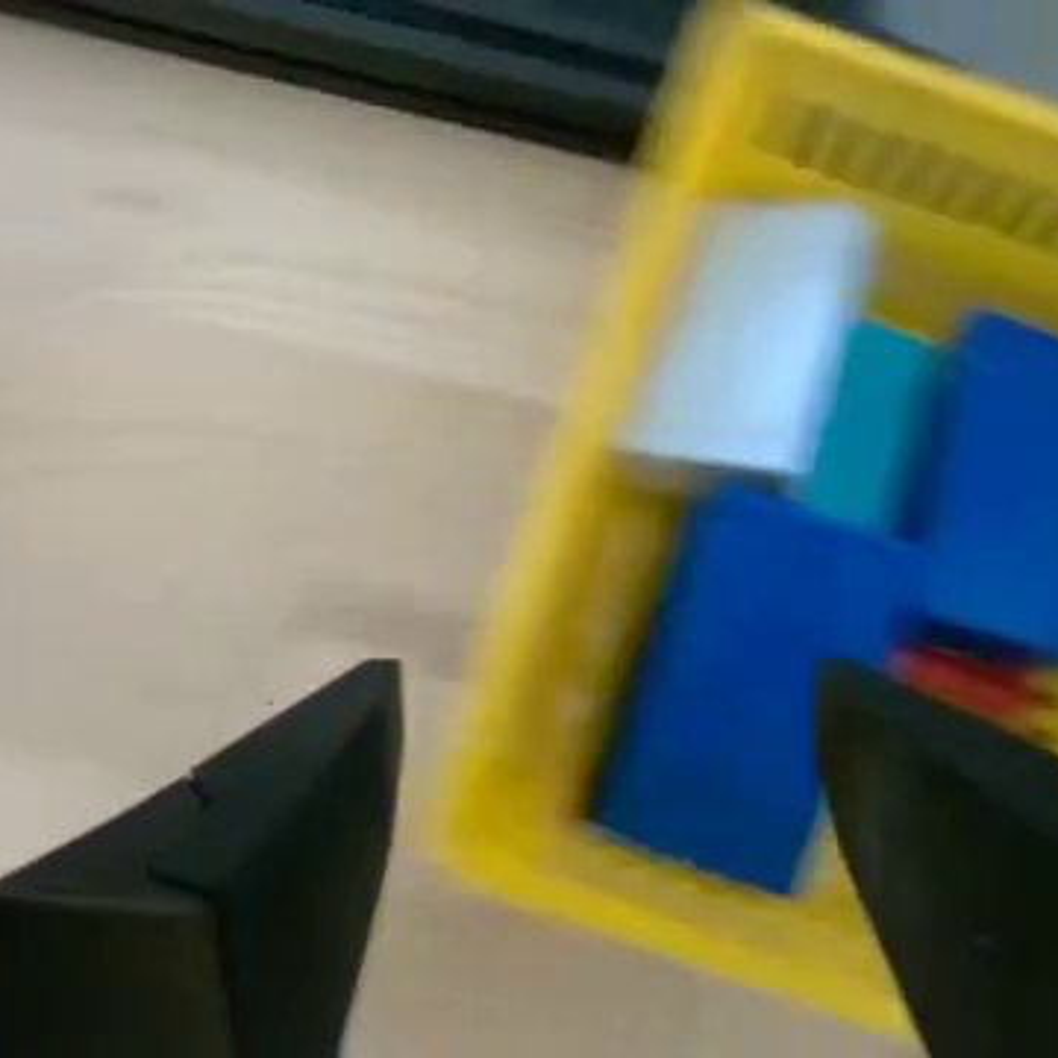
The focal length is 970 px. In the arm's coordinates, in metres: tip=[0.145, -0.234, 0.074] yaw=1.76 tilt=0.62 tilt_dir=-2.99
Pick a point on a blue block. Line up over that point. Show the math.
Blue block: at (792, 592)
Going straight down, the gripper lands at: (568, 732)
Gap right in the picture ≈ 0.034 m
Gap up in the picture ≈ 0.021 m
Picture right, in the arm's axes = (cos(yaw), sin(yaw)) = (cos(1.76), sin(1.76)) = (-0.188, 0.982)
Picture up, in the arm's axes = (-sin(yaw), cos(yaw)) = (-0.982, -0.188)
Move = gap right · picture right + gap up · picture up = 0.034 · (-0.188, 0.982) + 0.021 · (-0.982, -0.188) = (-0.027, 0.029) m
New position = tip + move = (0.145, -0.234) + (-0.027, 0.029) = (0.118, -0.205) m
Distance to move = √((-0.027)² + 0.029²) = 0.040 m
Lined up before the move (within 0.02 m)? 0.040 ≥ 0.02, so no
